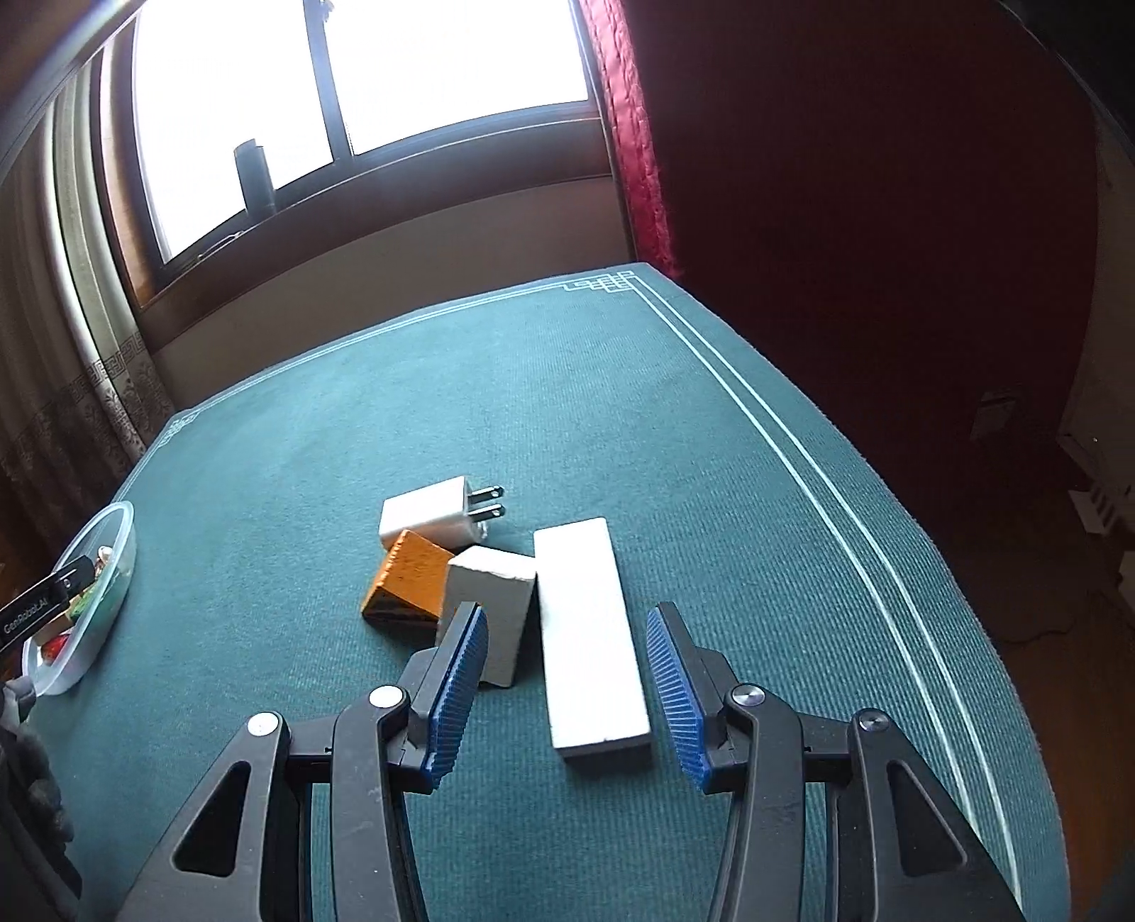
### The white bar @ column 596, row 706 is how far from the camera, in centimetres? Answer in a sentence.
In camera coordinates, the white bar @ column 596, row 706 has a depth of 12.2 centimetres.

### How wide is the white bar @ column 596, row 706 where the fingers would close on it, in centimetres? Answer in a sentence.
Width-wise, the white bar @ column 596, row 706 comes in at 2.9 centimetres.

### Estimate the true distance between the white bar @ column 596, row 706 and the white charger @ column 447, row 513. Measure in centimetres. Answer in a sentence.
The distance of the white bar @ column 596, row 706 from the white charger @ column 447, row 513 is about 10.3 centimetres.

